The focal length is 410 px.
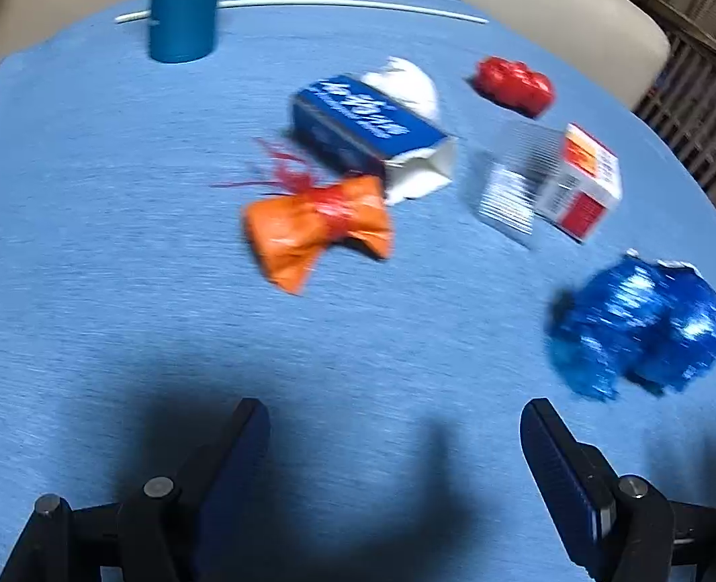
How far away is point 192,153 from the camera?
0.221 meters

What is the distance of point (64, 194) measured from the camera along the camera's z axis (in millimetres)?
183

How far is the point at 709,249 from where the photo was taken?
1.082 ft

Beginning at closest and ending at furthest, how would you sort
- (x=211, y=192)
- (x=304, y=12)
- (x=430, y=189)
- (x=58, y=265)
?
(x=58, y=265), (x=211, y=192), (x=430, y=189), (x=304, y=12)

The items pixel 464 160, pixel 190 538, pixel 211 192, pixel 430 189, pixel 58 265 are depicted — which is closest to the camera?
pixel 190 538

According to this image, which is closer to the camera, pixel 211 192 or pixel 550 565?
pixel 550 565

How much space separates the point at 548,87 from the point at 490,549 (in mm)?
378

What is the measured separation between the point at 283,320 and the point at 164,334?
0.051 m

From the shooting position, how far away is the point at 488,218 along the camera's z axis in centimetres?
24.4

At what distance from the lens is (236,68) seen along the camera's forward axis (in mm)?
290

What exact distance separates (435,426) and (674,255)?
300mm

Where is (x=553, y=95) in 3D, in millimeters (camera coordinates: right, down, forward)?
(183, -189, 332)

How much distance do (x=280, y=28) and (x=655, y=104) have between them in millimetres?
2184

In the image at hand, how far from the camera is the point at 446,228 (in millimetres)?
231

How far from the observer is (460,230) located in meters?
0.233

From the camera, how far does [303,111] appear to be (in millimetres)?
216

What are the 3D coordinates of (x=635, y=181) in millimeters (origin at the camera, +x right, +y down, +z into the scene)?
(290, -118, 354)

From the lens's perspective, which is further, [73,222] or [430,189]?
[430,189]

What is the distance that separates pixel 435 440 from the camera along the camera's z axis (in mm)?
157

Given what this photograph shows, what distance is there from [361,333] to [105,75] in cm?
29.5

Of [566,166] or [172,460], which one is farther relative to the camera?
[566,166]

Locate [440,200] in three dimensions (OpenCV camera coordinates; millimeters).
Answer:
(50, -55, 244)
